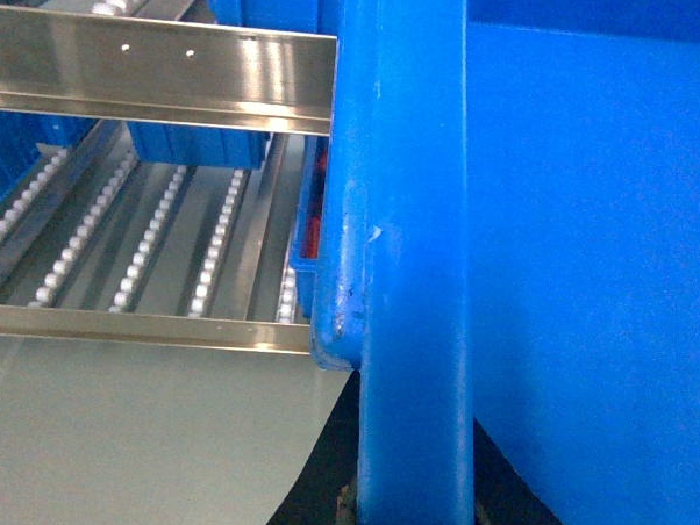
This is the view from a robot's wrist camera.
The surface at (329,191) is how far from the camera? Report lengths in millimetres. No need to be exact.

~75 mm

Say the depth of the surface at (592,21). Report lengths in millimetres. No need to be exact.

~276 mm

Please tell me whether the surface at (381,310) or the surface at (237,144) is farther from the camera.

The surface at (237,144)

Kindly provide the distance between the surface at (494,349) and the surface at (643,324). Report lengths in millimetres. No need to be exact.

~78 mm

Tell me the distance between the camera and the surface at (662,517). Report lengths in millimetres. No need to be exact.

~202 mm

